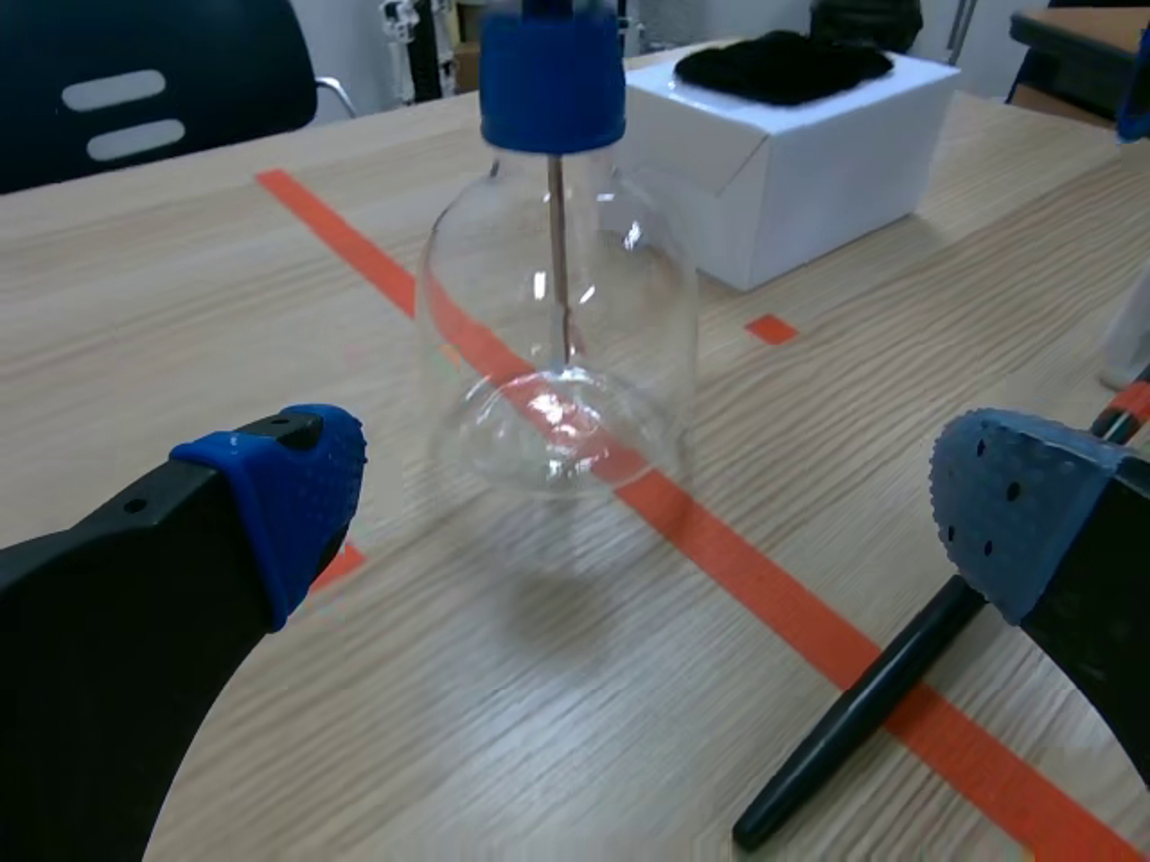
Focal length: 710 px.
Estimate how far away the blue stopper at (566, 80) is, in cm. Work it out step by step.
True span ~ 3.7 cm
Edge pixels: (479, 84), (623, 79)
Span in the image = sqrt((623 - 479)**2 + (84 - 79)**2) = 144 px
Depth = focal length * true span / span in the image = 710 * 3.7 / 144 = 18.2 cm
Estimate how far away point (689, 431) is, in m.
0.266
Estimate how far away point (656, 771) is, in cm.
17.2
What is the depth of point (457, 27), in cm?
202.9
